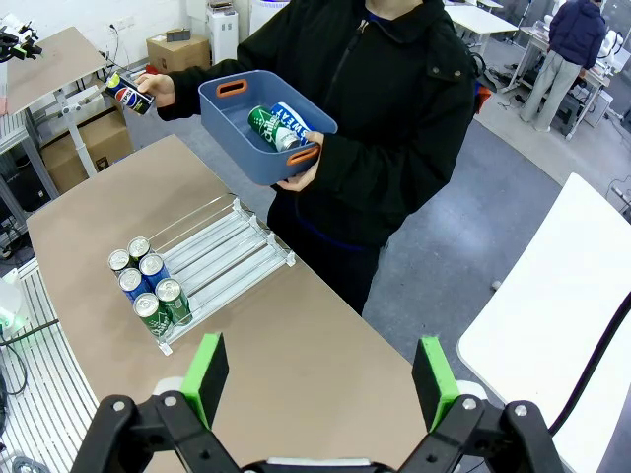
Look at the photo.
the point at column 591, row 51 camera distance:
81.7 inches
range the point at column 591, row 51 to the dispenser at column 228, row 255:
132.8 inches
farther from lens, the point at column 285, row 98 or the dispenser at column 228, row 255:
the dispenser at column 228, row 255
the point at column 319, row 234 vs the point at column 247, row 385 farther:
the point at column 319, row 234
